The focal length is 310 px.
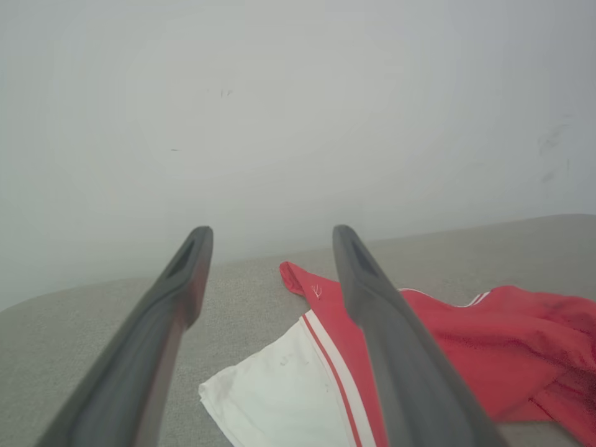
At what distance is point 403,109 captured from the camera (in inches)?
23.41

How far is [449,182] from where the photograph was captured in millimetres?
681

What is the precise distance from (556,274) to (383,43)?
45.4 centimetres

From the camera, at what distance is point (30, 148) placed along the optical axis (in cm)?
48.2

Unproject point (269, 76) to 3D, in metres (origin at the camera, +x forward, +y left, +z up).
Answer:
(0.521, 0.050, 0.258)

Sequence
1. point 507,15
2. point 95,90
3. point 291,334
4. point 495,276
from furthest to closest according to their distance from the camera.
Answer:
1. point 507,15
2. point 95,90
3. point 495,276
4. point 291,334

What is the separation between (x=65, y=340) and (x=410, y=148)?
0.649 m

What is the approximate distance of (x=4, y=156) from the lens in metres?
0.478

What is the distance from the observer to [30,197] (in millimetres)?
512

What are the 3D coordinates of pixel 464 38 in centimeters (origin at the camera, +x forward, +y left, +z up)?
(56.6, -31.6, 35.2)

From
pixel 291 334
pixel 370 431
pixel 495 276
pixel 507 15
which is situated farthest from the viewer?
pixel 507 15

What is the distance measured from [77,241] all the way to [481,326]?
0.652 metres

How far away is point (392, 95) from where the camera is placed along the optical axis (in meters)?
0.579

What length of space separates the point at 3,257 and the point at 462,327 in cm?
75.8

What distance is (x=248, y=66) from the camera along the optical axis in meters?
0.509

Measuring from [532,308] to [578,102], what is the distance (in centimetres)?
67.2

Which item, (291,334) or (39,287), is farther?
(39,287)

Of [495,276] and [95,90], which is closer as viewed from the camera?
[495,276]

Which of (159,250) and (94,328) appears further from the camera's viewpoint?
(159,250)

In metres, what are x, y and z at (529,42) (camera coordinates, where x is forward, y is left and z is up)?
(0.595, -0.467, 0.364)

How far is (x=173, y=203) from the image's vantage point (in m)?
0.571

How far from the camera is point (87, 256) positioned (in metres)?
0.576

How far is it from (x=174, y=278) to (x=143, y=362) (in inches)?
0.90
